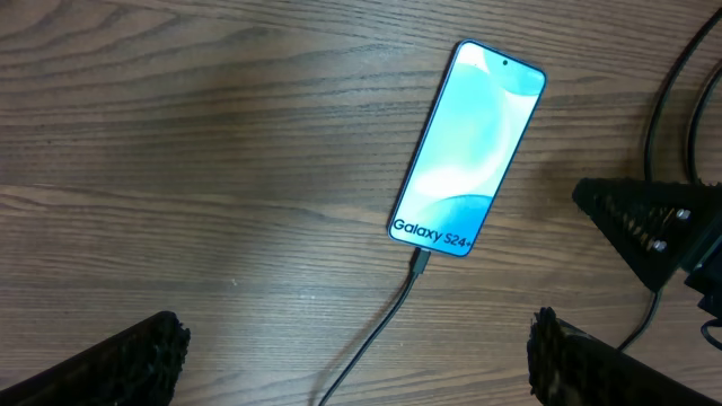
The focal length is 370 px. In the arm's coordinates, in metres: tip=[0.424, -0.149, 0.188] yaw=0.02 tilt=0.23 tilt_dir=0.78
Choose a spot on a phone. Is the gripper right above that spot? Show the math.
Phone: pixel (492, 88)
Where the gripper would land: (319, 172)
Error right in the picture ≈ 0.130 m
Error up in the picture ≈ 0.063 m
Picture right, in the arm's axes = (cos(yaw), sin(yaw)) = (cos(0.02), sin(0.02)) = (1.000, 0.020)
Picture up, in the arm's axes = (-sin(yaw), cos(yaw)) = (-0.020, 1.000)
Move = error right · picture right + error up · picture up = 0.130 · (1.000, 0.020) + 0.063 · (-0.020, 1.000) = (0.129, 0.066) m
Goal = tip + move = (0.424, -0.149) + (0.129, 0.066) = (0.553, -0.083) m
Distance to move = √(0.129² + 0.066²) = 0.145 m
Lined up (within 0.02 m)? 0.145 ≥ 0.02, so no
